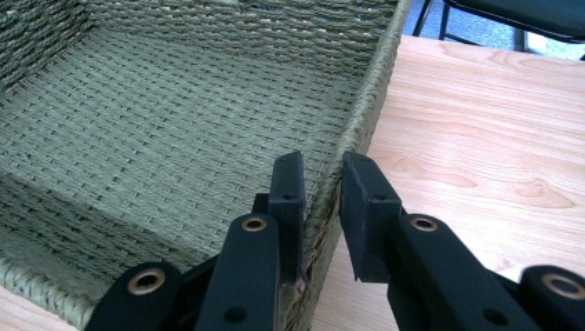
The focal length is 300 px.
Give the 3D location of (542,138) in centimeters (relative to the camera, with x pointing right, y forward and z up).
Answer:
(21.3, 25.3, 2.3)

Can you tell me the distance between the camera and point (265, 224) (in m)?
0.072

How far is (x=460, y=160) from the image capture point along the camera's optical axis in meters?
0.244

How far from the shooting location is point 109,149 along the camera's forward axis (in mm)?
265

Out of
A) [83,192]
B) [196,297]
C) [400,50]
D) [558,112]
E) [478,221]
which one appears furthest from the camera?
[400,50]

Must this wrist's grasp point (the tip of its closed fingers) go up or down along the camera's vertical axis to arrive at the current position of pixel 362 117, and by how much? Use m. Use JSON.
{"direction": "up", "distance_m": 0.027}

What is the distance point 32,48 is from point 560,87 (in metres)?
0.541

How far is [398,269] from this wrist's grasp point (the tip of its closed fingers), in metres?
0.051

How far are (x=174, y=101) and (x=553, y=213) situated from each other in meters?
0.329

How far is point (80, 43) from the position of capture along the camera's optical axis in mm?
355

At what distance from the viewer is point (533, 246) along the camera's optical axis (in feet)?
0.663

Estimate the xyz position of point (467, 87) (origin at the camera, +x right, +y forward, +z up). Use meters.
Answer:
(0.172, 0.293, 0.076)

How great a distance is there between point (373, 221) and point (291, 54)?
0.836ft

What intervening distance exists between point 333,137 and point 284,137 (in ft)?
0.137

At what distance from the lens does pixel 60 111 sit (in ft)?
0.972

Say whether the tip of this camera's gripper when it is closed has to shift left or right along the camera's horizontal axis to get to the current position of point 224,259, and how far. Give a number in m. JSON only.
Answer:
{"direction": "left", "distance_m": 0.022}

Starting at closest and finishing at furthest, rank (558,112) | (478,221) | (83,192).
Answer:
(478,221)
(83,192)
(558,112)

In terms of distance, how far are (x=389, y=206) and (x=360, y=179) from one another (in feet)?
0.041

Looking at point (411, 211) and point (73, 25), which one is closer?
point (411, 211)

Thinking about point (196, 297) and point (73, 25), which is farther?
point (73, 25)

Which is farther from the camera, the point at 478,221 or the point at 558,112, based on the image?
the point at 558,112

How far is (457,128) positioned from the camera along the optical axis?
263mm

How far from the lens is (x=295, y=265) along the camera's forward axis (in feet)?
0.260

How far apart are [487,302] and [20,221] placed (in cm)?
30.1

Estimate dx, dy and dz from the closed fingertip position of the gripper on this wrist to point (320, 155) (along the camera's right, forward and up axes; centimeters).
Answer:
(1.5, 13.6, 1.5)

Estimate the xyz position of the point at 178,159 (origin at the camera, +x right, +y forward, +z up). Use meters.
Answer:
(-0.096, 0.255, 0.005)

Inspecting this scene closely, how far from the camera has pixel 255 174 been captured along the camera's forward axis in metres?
0.243
